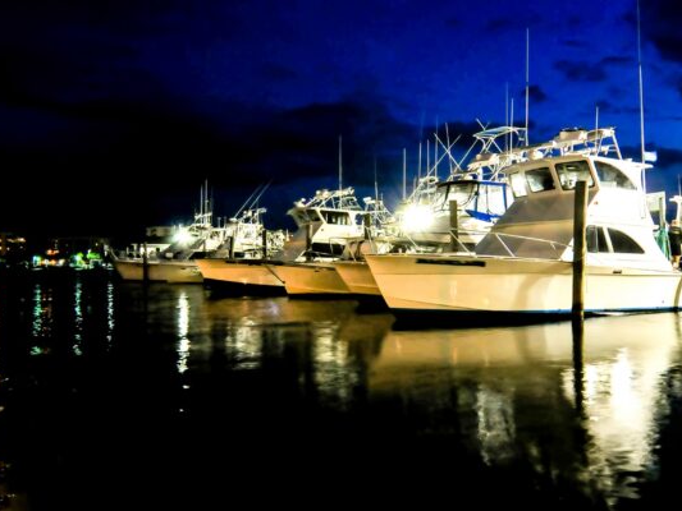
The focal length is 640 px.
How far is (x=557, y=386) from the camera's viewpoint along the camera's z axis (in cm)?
941

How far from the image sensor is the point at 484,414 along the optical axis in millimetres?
7758

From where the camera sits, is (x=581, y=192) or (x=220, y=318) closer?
(x=581, y=192)

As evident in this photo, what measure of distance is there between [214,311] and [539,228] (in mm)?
11824

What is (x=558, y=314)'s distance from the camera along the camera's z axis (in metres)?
17.5

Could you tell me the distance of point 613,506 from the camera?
191 inches

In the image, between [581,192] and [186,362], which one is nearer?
[186,362]

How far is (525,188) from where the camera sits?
1972 cm

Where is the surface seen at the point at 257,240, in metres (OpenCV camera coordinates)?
(-6.03, -1.07, 46.52)

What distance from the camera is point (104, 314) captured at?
896 inches

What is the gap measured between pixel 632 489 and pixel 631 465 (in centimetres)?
64

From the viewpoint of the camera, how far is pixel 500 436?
6.79 meters

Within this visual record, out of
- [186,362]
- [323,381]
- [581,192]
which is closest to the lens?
[323,381]

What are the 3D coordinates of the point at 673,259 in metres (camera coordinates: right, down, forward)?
(17.13, 0.23, 32.88)

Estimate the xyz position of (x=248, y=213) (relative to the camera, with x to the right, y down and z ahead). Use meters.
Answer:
(-7.04, -3.18, 49.03)

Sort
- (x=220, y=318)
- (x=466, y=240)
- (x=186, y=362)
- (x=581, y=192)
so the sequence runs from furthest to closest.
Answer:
(x=466, y=240)
(x=220, y=318)
(x=581, y=192)
(x=186, y=362)

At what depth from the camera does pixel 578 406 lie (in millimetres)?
8146

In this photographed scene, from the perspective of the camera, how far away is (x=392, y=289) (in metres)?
17.0

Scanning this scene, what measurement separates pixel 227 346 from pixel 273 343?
1.08m

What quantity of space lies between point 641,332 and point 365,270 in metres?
11.1

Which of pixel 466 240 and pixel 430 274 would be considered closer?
pixel 430 274

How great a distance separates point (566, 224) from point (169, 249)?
40014 millimetres

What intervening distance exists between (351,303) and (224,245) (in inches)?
886
